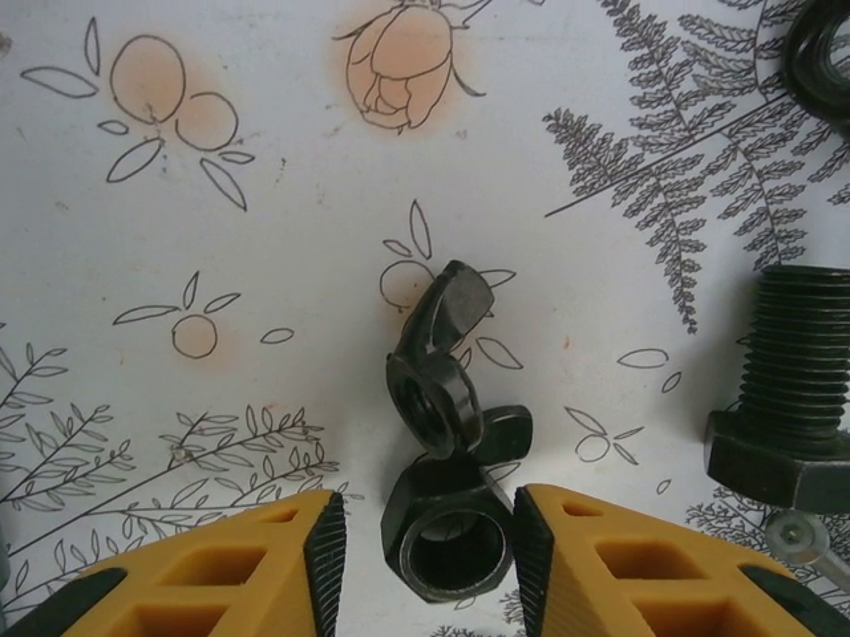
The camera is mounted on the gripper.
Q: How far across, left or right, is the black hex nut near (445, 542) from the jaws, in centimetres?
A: 0.3 cm right.
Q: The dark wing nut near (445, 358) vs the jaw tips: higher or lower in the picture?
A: Higher.
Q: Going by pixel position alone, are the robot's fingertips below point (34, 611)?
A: No.
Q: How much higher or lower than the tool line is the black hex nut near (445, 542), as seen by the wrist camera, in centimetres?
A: 1.3 cm down.
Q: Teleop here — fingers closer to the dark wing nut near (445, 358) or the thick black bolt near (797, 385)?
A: The dark wing nut.
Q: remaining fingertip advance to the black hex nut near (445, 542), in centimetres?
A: 0.5 cm.
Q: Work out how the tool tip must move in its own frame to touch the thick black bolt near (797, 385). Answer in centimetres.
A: 6.2 cm right; 2.4 cm up; 0.5 cm forward.
